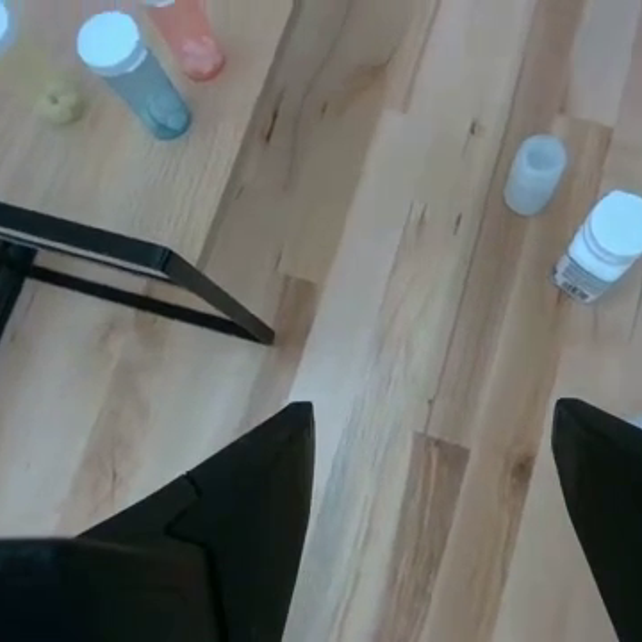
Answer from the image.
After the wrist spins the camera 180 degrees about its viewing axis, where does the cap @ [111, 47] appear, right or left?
right
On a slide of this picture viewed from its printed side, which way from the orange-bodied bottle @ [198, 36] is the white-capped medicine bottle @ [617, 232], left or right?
right
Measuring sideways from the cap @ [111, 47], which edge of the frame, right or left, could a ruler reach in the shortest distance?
left
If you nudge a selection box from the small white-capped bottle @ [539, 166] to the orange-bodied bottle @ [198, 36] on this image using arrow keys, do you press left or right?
left
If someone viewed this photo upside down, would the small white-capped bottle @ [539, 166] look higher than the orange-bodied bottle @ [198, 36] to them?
yes
